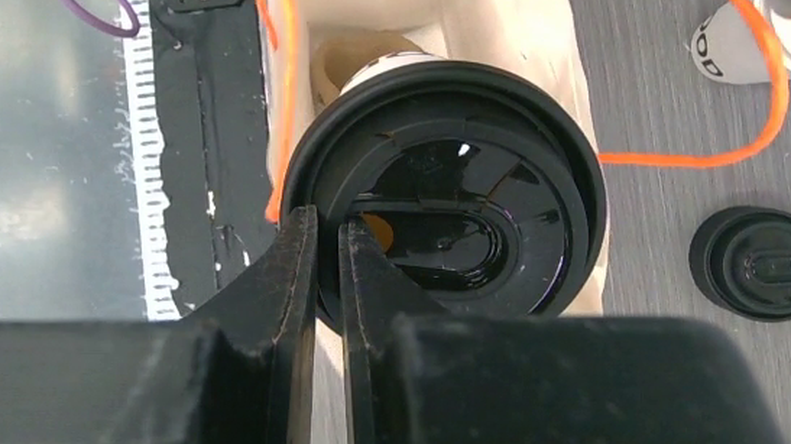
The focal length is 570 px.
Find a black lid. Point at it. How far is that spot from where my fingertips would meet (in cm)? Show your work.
Where the fingertips would meet: pixel (327, 222), depth ≈ 14.9 cm
Black lid: pixel (745, 248), depth ≈ 43.2 cm
Ahead = object depth - fingertip depth = 43.2 - 14.9 = 28.3 cm
Right of the fingertips ≈ 31.7 cm
Down from the fingertips ≈ 5.4 cm
Distance = √(ahead² + right² + down²) = √(28.3² + 31.7² + 5.4²) = 42.8 cm
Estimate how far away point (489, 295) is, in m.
0.149
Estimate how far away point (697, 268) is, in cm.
46.0
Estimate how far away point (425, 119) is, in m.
0.135
